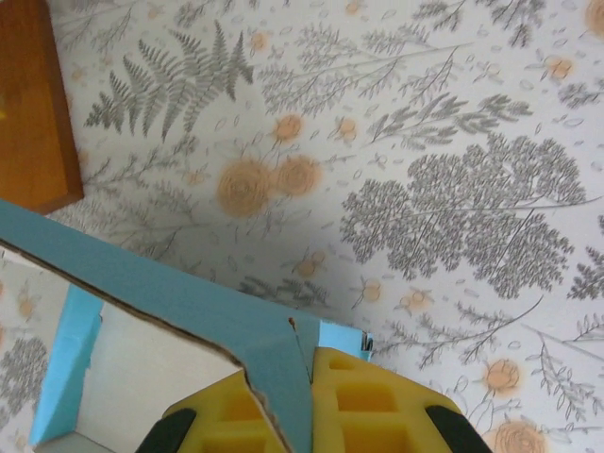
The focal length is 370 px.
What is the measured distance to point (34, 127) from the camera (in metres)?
0.31

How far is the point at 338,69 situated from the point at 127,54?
0.19 metres

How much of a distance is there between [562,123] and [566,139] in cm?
1.1

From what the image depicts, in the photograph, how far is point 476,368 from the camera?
228 millimetres

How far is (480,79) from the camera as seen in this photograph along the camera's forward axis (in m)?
0.26

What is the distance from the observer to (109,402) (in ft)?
0.79

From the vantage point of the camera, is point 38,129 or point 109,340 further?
point 38,129

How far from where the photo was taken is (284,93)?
0.28 meters

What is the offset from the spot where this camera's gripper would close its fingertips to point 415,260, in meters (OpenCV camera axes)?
(0.073, -0.013, 0.153)

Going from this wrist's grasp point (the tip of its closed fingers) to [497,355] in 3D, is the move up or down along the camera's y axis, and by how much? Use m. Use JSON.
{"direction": "down", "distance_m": 0.044}

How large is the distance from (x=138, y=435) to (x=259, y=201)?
0.571 ft

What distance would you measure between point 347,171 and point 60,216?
246mm

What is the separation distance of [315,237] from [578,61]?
0.21 meters

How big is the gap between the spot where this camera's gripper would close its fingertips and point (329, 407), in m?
0.03

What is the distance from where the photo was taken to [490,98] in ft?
0.83

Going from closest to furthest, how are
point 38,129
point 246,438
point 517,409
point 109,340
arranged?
point 246,438 → point 517,409 → point 109,340 → point 38,129

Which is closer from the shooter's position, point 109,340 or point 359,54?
point 109,340

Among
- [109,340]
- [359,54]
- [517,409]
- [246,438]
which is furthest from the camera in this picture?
[359,54]

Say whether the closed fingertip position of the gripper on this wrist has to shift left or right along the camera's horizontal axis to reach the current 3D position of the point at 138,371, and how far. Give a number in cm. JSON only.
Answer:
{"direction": "left", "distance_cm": 10.8}

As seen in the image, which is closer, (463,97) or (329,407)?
(329,407)

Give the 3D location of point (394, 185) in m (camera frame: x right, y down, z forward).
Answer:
(0.062, -0.028, 0.257)

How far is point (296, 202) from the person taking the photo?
0.884ft

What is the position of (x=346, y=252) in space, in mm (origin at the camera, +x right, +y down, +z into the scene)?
(29, 18, 256)

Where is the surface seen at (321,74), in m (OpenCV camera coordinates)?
(0.013, -0.116, 0.281)

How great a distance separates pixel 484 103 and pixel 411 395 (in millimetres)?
243

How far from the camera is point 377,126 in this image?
0.872 ft

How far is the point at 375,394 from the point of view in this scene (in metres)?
0.07
